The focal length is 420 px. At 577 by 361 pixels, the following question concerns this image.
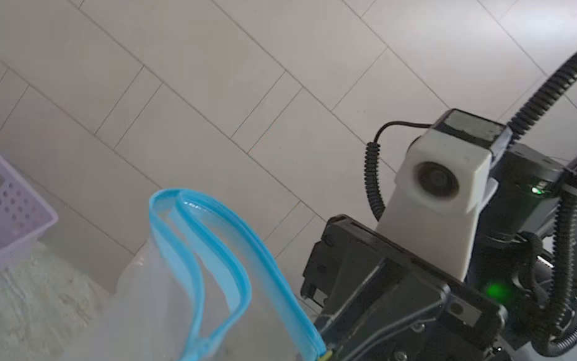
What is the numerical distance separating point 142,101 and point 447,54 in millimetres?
444

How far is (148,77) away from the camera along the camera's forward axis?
0.570 metres

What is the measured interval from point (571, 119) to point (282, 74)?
1.414 ft

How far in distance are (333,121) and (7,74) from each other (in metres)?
0.492

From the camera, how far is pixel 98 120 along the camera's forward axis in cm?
57.2

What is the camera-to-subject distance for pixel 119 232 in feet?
2.108

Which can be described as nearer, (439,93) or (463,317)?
(463,317)

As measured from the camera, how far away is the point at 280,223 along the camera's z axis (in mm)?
709

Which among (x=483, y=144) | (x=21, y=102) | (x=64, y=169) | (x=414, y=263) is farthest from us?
(x=64, y=169)

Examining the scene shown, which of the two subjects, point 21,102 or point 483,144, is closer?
point 483,144

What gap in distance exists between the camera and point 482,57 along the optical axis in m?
0.683

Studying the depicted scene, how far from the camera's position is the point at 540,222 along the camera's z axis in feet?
1.194

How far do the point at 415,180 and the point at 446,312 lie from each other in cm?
7.2

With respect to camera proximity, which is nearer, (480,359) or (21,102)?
(480,359)

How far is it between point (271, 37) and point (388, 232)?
0.379 metres

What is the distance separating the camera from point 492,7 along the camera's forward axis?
0.658 meters

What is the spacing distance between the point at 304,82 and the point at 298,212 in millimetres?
199

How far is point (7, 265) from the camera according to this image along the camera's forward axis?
18.10 inches

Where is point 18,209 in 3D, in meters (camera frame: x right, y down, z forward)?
(-0.365, 0.040, 0.494)

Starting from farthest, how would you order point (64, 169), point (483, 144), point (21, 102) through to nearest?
point (64, 169), point (21, 102), point (483, 144)

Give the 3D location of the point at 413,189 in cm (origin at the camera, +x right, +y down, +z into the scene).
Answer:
(7.0, 0.4, 28.1)

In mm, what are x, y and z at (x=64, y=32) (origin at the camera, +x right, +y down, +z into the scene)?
(-315, -196, 517)

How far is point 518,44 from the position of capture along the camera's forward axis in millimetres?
688
